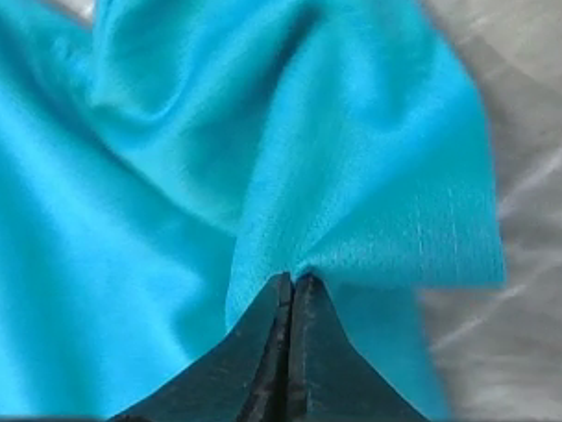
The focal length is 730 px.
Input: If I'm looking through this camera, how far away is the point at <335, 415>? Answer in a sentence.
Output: It's 8.0 centimetres away.
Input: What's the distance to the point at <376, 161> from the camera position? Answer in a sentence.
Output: I'd say 16.2 centimetres.
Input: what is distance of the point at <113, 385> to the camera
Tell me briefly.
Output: Somewhere near 21.3 centimetres.
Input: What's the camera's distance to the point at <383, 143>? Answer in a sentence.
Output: The camera is 16.2 centimetres from the point at <383, 143>.
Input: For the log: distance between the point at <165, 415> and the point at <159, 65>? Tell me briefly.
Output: approx 11.3 centimetres
